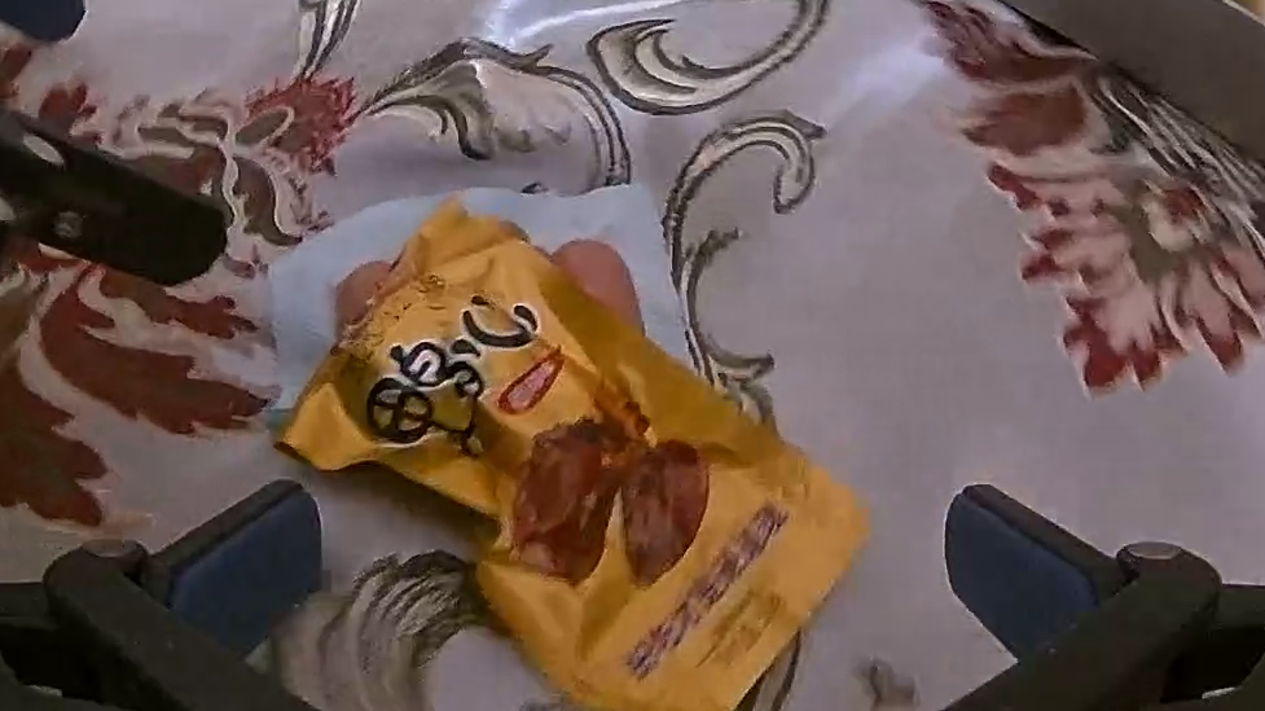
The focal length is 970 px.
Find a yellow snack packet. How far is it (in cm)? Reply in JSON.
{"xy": [668, 545], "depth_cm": 16.2}
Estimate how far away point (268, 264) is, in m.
0.209
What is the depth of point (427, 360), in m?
0.169
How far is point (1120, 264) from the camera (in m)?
0.188
